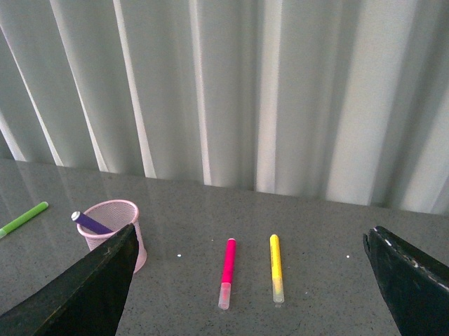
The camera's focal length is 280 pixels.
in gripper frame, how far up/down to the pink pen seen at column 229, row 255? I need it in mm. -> 289 mm down
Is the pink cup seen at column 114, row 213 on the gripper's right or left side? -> left
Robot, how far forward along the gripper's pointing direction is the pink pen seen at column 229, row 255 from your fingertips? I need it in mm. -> 260 mm
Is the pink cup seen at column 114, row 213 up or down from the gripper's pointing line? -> down
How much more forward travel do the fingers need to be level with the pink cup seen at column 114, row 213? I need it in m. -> 0.303 m
